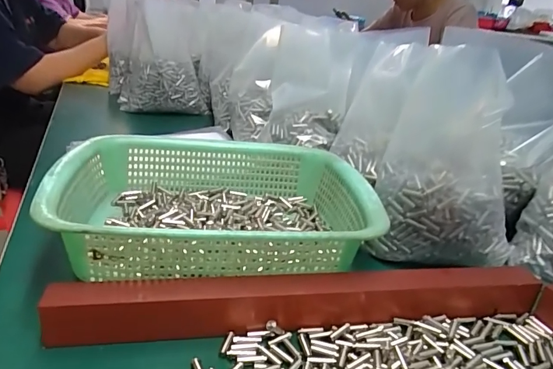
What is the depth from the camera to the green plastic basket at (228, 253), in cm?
42.3
